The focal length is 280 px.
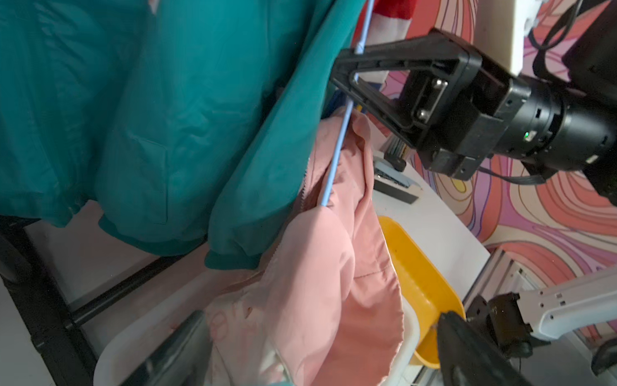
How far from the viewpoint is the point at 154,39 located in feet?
0.551

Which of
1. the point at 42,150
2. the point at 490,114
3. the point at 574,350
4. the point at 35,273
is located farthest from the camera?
the point at 574,350

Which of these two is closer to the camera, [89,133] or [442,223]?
[89,133]

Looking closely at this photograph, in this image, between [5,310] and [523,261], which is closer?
[5,310]

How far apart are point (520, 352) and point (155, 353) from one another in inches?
22.68

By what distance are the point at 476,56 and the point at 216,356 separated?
0.311 m

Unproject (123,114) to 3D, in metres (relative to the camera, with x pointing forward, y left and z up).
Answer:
(0.214, 0.140, 0.056)

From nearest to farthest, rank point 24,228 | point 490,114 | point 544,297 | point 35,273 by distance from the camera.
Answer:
1. point 490,114
2. point 35,273
3. point 24,228
4. point 544,297

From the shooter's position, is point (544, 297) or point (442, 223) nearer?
point (544, 297)

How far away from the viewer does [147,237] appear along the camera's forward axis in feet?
1.012

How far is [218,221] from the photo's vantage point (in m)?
0.274

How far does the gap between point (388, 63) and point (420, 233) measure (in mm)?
590

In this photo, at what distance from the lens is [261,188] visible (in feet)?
0.782

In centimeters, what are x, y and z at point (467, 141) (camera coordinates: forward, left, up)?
(16.4, -9.8, 3.0)

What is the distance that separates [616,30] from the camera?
0.505 feet

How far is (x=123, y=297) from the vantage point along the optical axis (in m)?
0.415

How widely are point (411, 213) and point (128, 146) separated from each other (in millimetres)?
647

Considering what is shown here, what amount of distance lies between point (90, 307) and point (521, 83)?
0.489 m

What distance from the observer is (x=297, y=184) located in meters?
0.237

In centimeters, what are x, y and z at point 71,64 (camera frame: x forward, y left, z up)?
(20.1, 17.0, 8.7)

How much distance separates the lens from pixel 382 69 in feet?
0.572

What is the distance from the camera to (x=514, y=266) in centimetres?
74.8

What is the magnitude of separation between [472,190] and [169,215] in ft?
2.559
